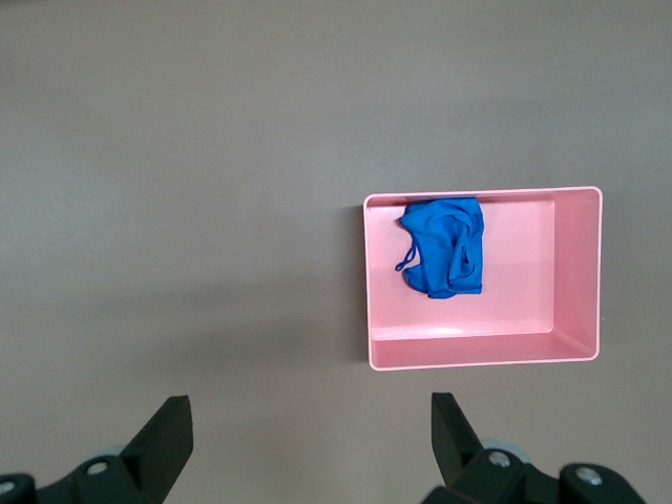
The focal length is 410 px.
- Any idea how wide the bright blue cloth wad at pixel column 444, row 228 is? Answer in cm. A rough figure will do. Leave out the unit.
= 11
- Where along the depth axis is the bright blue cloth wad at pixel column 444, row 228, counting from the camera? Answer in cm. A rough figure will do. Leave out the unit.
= 60
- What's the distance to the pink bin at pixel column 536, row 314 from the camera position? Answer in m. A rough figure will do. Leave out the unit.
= 0.66
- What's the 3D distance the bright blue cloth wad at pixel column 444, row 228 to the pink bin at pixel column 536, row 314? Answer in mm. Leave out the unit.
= 224
